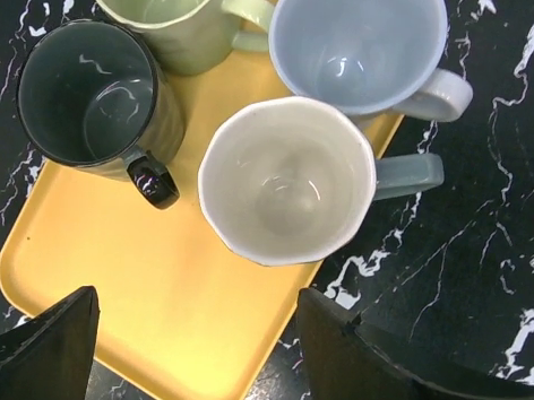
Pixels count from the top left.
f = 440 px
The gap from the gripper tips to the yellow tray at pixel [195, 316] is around 0.187 meters.
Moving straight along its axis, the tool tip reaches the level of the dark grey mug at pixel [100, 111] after 0.209 meters.
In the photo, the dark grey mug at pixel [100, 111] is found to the left of the gripper.
